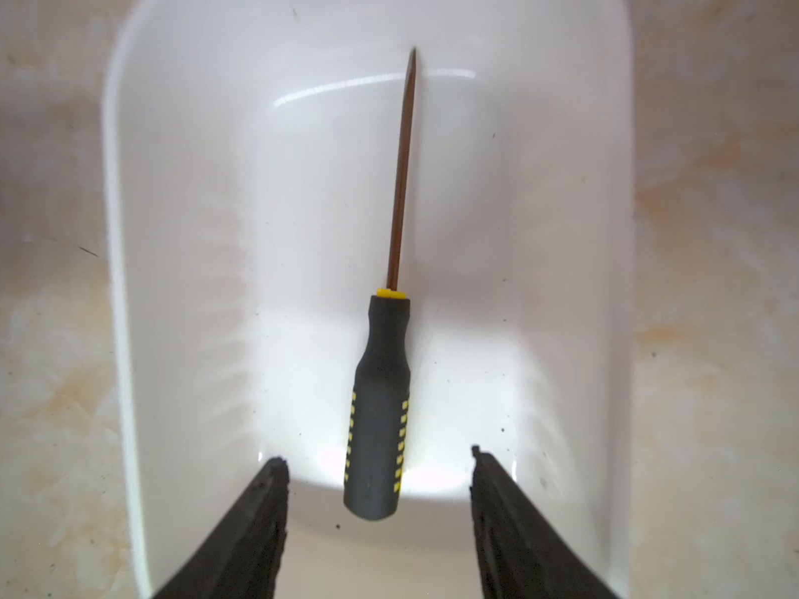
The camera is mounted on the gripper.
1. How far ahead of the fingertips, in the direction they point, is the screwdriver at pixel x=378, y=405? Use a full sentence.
Looking down the gripper's axis, the fingertips are behind the screwdriver at pixel x=378, y=405 by 1.7 in.
